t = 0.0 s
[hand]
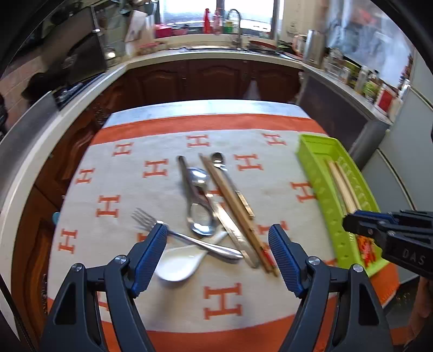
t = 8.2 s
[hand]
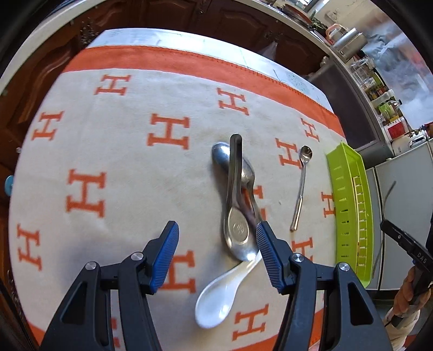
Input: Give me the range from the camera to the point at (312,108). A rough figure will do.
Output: Approximately 13 inches.
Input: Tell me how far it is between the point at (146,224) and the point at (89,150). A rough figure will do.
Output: Approximately 4 inches.
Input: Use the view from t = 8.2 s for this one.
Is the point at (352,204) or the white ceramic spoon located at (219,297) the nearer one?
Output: The white ceramic spoon located at (219,297).
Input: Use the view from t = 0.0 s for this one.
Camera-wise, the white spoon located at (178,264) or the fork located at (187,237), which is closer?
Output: The white spoon.
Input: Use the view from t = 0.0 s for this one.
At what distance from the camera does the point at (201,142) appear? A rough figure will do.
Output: Approximately 14 inches.
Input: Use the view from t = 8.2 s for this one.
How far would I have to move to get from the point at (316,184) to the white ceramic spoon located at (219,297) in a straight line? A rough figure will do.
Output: Approximately 9 inches.
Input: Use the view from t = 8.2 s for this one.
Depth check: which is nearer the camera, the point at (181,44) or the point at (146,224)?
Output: The point at (146,224).
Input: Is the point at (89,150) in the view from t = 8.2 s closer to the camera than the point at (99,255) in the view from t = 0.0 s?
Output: Yes.
